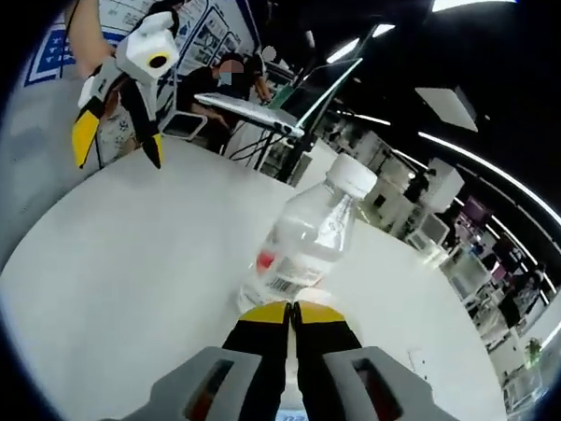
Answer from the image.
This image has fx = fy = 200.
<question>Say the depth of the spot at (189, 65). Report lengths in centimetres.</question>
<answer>approx. 194.1 cm</answer>
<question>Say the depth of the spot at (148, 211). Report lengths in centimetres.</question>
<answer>approx. 22.9 cm</answer>
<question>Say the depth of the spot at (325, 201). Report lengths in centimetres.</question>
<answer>approx. 13.1 cm</answer>
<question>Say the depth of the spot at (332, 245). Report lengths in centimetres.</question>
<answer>approx. 13.3 cm</answer>
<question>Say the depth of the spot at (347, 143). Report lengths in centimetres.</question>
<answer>approx. 505.0 cm</answer>
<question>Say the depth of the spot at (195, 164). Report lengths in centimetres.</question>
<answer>approx. 39.6 cm</answer>
